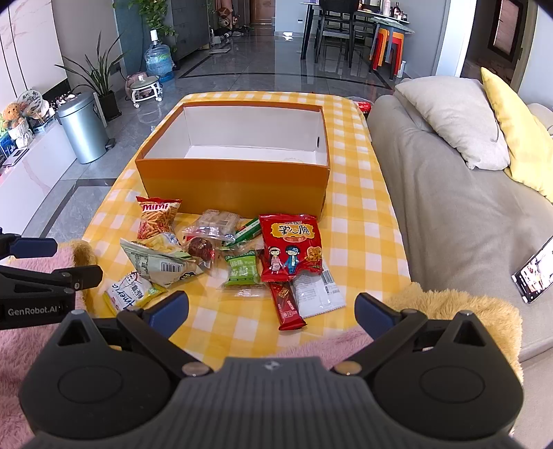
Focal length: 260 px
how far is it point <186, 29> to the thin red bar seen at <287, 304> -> ~3298 mm
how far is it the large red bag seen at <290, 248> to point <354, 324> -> ~136 mm
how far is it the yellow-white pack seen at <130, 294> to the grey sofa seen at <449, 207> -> ~652 mm
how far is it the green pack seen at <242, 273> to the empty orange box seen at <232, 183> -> ~133 mm
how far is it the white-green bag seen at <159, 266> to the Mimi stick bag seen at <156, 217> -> ~94 mm
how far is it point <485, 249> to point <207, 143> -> ~652 mm
